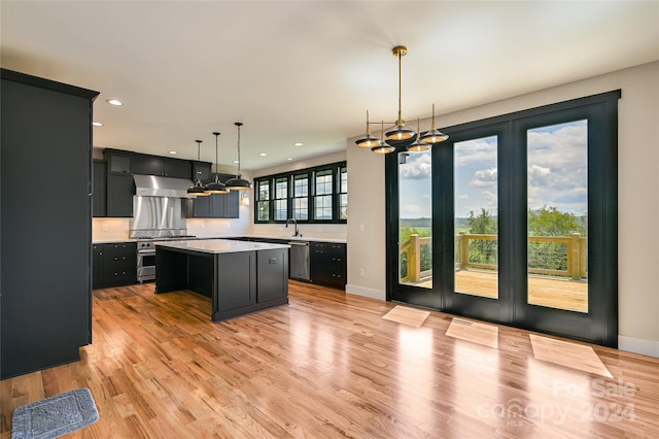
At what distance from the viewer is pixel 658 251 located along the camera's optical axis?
2.88 meters

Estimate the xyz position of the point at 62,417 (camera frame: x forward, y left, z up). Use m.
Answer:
(2.00, 1.70, -1.26)

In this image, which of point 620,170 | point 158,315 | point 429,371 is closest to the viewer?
point 429,371

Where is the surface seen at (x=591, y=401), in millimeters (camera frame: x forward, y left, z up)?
(2189, -1833, -1271)

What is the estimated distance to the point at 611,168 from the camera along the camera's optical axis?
312cm

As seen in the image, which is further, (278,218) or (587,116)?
(278,218)

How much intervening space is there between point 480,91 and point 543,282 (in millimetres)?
2293

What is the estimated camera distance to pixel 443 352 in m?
2.98

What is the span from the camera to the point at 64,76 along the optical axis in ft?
10.2

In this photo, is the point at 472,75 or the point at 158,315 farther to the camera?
the point at 158,315

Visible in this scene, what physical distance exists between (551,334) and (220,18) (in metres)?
4.38

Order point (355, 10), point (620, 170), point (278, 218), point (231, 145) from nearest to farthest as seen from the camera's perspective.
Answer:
point (355, 10)
point (620, 170)
point (231, 145)
point (278, 218)

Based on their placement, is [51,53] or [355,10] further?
[51,53]

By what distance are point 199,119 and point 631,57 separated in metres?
4.84

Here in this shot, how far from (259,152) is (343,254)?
2.77m

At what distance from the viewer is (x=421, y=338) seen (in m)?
3.34

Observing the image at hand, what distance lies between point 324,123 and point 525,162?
2685 mm

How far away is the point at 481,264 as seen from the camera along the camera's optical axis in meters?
4.04

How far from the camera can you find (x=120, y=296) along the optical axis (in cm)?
522

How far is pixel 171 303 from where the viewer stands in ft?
15.7

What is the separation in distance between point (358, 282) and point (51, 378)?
398 centimetres

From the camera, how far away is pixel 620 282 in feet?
10.1

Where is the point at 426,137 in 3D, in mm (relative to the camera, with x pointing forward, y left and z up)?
(2701, -840, 706)
